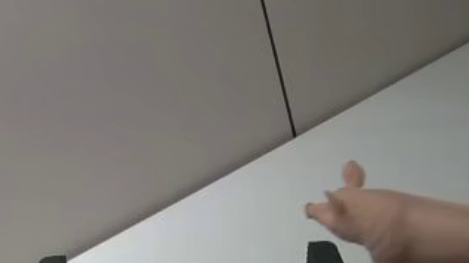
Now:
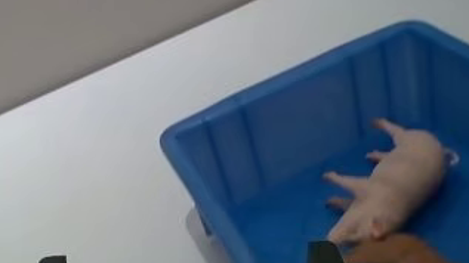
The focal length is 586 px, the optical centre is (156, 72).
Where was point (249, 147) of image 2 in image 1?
out of view
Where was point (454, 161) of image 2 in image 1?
out of view
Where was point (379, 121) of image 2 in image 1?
out of view
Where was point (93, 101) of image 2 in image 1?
out of view
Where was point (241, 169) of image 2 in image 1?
out of view
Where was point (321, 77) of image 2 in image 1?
out of view
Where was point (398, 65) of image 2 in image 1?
out of view
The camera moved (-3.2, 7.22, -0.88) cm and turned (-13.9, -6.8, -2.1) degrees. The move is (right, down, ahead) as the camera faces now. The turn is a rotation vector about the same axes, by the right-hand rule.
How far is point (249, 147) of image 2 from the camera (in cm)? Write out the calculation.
Same point in image 1: out of view, so can't triangulate
Depth ≈ 34.2 cm
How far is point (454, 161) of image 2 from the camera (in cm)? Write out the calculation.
Same point in image 1: out of view, so can't triangulate
Depth ≈ 32.3 cm
